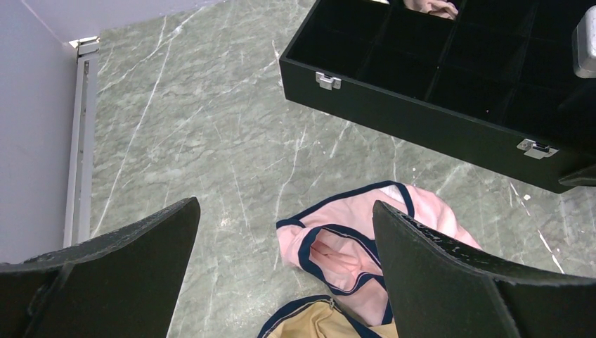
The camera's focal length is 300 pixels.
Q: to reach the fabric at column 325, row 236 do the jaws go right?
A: yes
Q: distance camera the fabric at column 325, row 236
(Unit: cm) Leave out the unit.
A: 30.8
